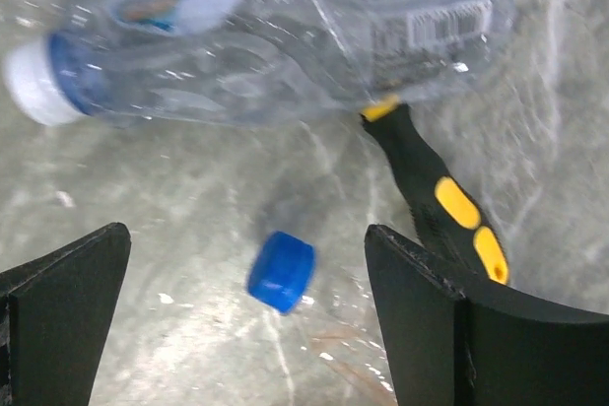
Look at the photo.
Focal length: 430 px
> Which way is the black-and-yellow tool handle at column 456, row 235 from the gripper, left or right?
Pretty sure it's right.
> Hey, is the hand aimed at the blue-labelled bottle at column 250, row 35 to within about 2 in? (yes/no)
yes
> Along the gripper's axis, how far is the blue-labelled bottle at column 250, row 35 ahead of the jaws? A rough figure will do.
About 6 cm.
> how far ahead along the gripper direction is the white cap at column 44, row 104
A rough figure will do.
3 cm from the fingertips.
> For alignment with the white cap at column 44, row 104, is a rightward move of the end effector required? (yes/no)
no
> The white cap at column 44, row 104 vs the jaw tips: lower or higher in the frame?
The white cap at column 44, row 104 is higher in the frame.
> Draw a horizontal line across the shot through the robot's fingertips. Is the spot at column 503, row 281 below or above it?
The spot at column 503, row 281 appears below the robot's fingertips in the shot.
